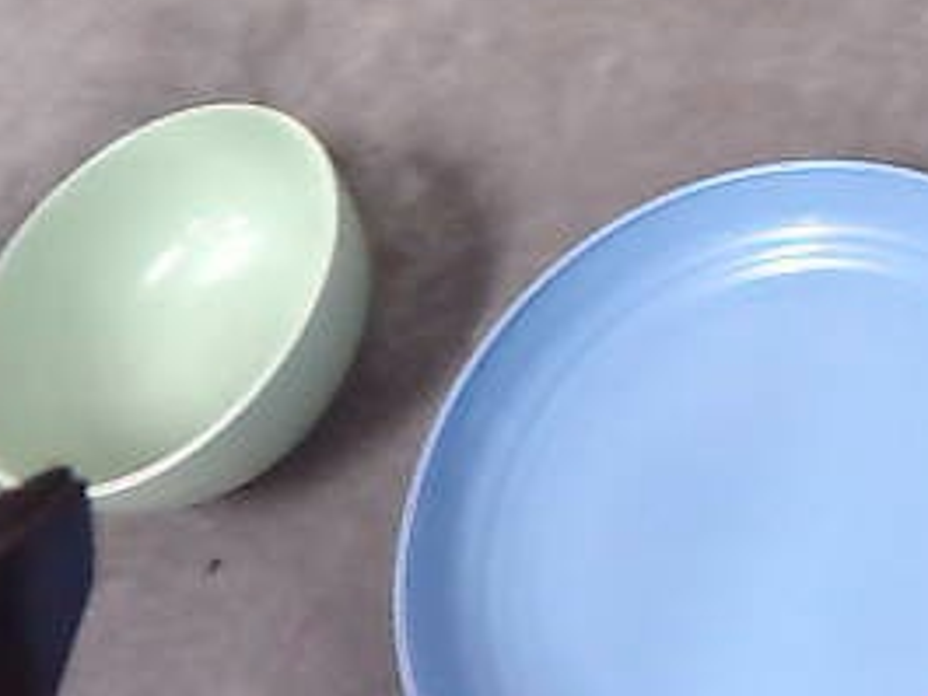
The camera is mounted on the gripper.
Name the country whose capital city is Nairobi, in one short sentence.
Nairobi is the capital of Kenya.
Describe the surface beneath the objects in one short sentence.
It is a mottled, brownish-grey surface.
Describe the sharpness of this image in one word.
Soft
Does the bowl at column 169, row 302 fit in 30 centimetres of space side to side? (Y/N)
Y
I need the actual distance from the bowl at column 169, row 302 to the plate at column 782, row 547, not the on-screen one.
approximately 25.6 centimetres
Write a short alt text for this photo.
A pale green bowl tilts beside a dark gripper tip, with a blue plate to its right.
